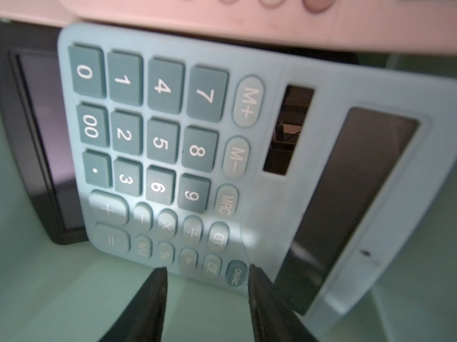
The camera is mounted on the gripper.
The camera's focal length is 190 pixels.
Were the black calculator located at (x=35, y=148) exchanged with an item placed at the very middle of the picture, in which direction, left or right, would the item be carried?
left
Would the blue calculator located at (x=172, y=148) have to shift right in the image to move horizontally toward the black calculator located at (x=35, y=148)?
no
